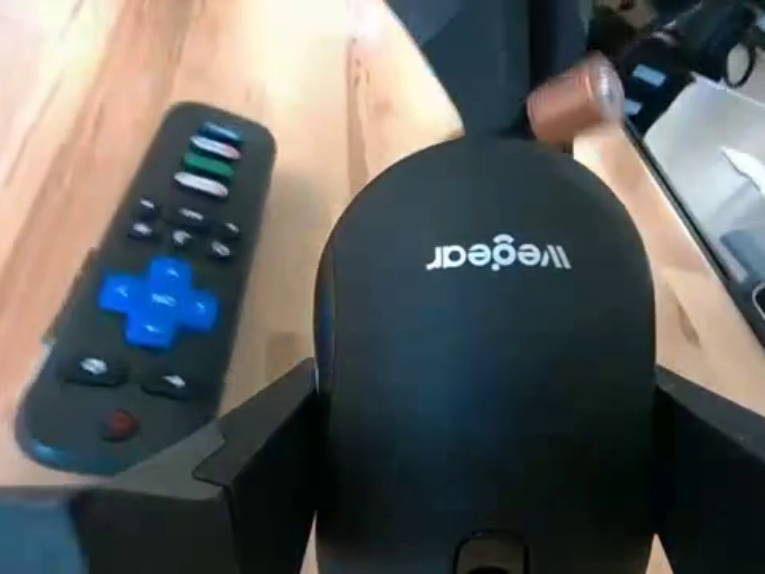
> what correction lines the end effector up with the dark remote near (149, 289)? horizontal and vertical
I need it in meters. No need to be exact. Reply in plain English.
Needs 0.08m left and 0.01m up to point at the dark remote near (149, 289).
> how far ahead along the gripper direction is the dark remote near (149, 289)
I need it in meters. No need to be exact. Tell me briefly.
About 0.03m.
